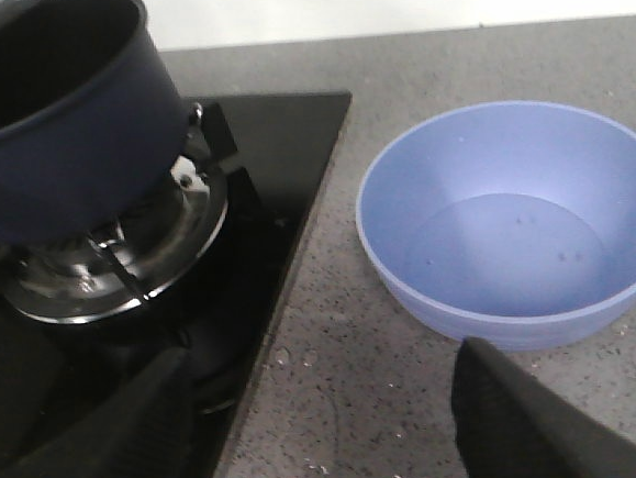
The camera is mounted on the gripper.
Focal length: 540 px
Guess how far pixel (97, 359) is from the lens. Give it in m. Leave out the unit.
0.335

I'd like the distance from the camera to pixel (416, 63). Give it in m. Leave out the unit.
0.483

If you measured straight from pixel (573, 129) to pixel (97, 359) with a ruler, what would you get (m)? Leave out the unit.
0.309

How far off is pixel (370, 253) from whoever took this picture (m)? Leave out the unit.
0.253

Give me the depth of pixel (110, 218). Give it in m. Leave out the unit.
0.320

